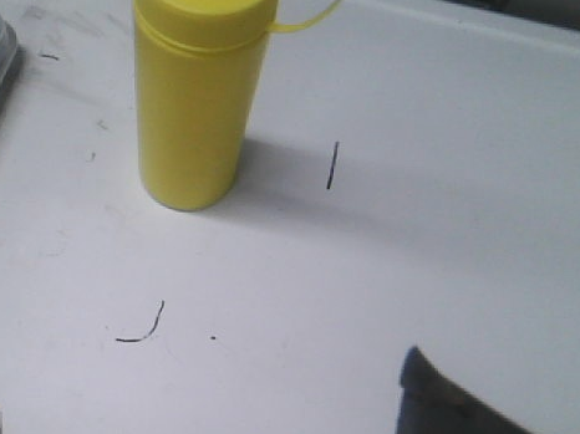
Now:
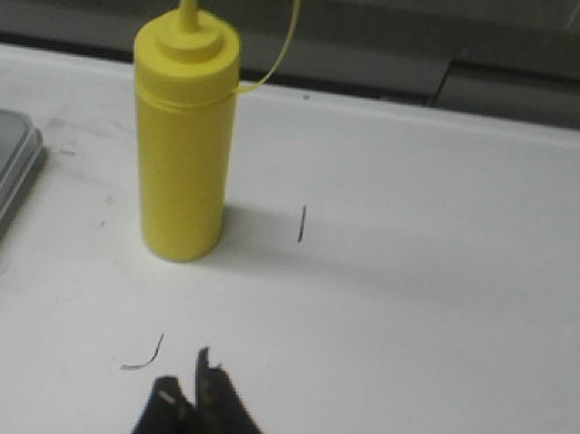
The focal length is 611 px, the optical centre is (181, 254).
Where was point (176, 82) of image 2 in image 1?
[190, 18]
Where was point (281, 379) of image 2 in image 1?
[294, 363]
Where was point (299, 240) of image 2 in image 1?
[328, 186]
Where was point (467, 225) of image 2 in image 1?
[525, 174]
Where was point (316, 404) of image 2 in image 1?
[331, 395]
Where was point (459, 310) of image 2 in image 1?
[504, 283]
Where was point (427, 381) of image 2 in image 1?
[458, 370]
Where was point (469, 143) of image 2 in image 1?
[541, 62]
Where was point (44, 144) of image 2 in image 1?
[19, 44]
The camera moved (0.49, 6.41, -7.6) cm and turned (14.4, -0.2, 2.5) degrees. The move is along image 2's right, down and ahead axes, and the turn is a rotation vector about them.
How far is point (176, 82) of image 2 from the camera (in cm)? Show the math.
Match in image 1: (190, 18)
Lens distortion: small
Corrected for the turn = (190, 18) rotated by (-14.4, 0.2, -2.5) degrees = (185, 182)
Parallax in y = 182 - 82 = 100 px
Pixels from centre = 182 - 254 = -72 px
Depth = (focal length × move down - pixels from centre × move ahead) / parallax = (611 × 6.41 - (-72) × (-7.6)) / 100 = (3916.51 - 547.2) / 100 = 3369.31 / 100 = 33.7 cm
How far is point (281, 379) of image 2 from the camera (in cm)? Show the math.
Match in image 1: (294, 363)
Lens distortion: small
Corrected for the turn = (294, 363) rotated by (-14.4, 0.2, -2.5) degrees = (314, 527)
Parallax in y = 527 - 379 = 148 px
Pixels from centre = 527 - 254 = 273 px
Depth = (focal length × move down - pixels from centre × move ahead) / parallax = (611 × 6.41 - 273 × (-7.6)) / 148 = (3916.51 - (-2074.8)) / 148 = 5991.31 / 148 = 40.5 cm
